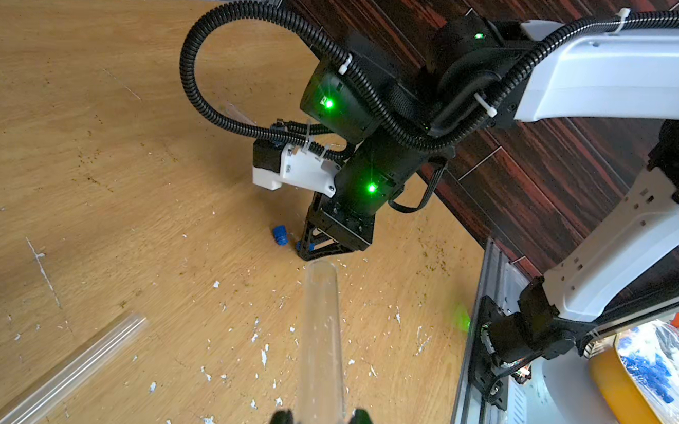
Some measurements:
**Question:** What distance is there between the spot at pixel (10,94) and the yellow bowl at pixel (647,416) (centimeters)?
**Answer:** 105.1 cm

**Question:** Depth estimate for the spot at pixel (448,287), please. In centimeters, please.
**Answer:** 61.5 cm

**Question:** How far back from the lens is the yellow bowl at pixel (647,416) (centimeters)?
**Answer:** 66.5 cm

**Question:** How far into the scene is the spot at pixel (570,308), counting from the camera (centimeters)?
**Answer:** 45.9 cm

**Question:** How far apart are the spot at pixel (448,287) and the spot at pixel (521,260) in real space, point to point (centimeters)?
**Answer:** 29.4 cm

